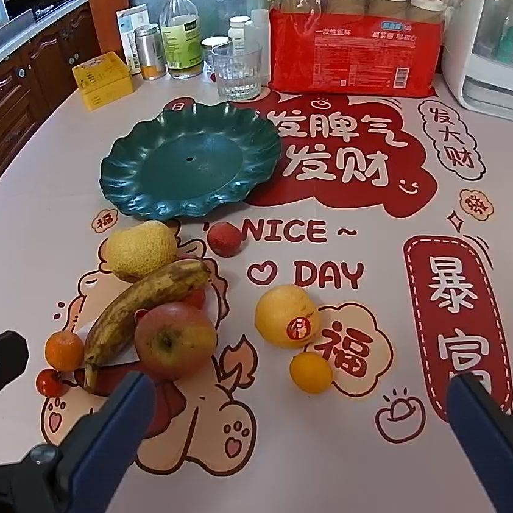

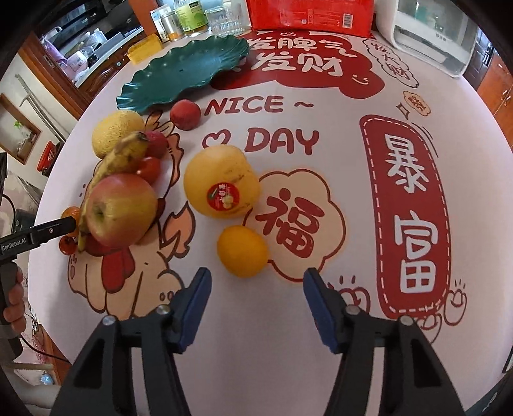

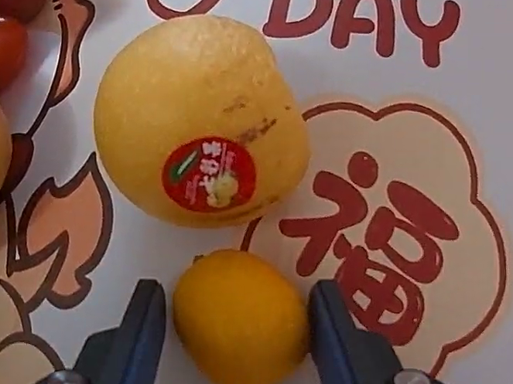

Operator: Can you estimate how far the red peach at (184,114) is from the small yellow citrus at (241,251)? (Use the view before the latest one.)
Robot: 15.5 centimetres
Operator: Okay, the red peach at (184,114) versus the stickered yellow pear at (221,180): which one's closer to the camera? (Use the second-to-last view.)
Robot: the stickered yellow pear
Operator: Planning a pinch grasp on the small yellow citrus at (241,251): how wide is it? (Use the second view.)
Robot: 3.6 centimetres
